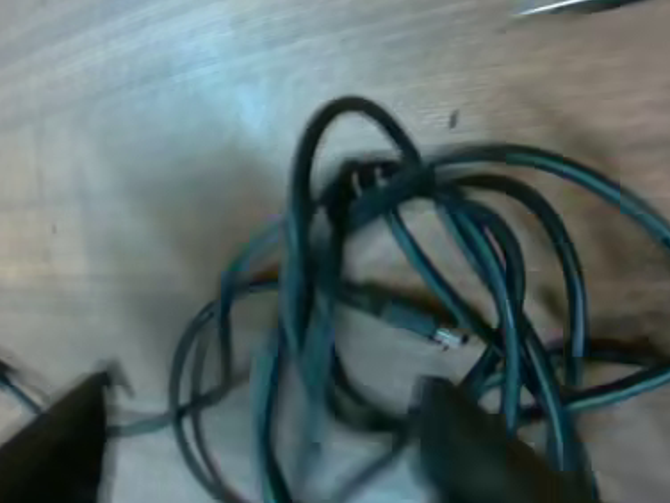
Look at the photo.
1. Where does the knot at pixel x=423, y=264 sit, left or right, with respect to the gripper? Tell me briefly.
Right, no doubt.
2. Depth estimate for the knot at pixel x=423, y=264, please. Tell me briefly.
Roughly 8.7 inches from the viewpoint.
